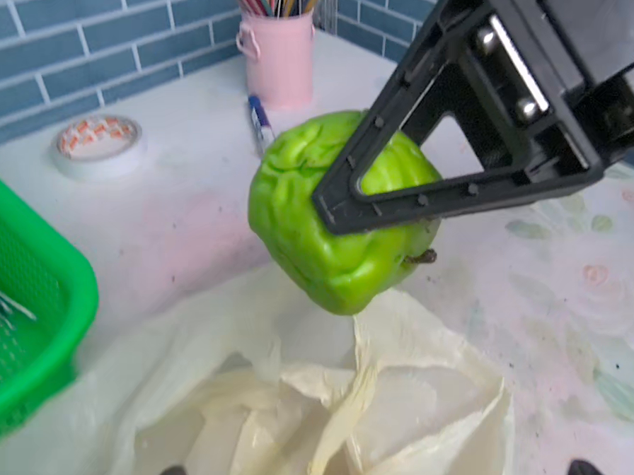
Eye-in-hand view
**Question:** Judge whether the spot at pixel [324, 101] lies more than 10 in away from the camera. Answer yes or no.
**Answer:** Yes

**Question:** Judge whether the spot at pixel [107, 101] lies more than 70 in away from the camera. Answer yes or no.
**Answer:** No

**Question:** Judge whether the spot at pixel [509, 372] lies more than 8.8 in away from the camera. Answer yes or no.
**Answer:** Yes

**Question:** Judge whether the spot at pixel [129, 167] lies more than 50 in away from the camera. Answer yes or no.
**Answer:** No

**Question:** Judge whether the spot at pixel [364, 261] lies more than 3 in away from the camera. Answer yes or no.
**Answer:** Yes

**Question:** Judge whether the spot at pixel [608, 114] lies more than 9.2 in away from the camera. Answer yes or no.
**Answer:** No

